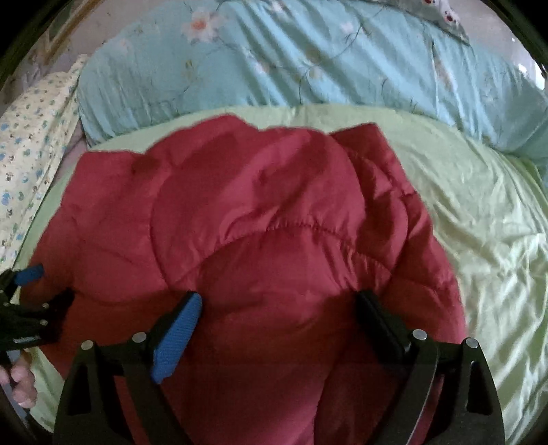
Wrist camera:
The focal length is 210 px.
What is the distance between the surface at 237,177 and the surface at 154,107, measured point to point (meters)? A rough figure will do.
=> Roughly 0.48 m
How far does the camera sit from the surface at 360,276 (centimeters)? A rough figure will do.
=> Roughly 11 cm
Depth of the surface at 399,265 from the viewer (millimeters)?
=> Roughly 113 mm
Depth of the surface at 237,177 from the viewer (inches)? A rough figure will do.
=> Roughly 5 in
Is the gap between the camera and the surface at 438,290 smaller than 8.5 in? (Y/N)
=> Y
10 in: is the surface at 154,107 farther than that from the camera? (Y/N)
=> Y
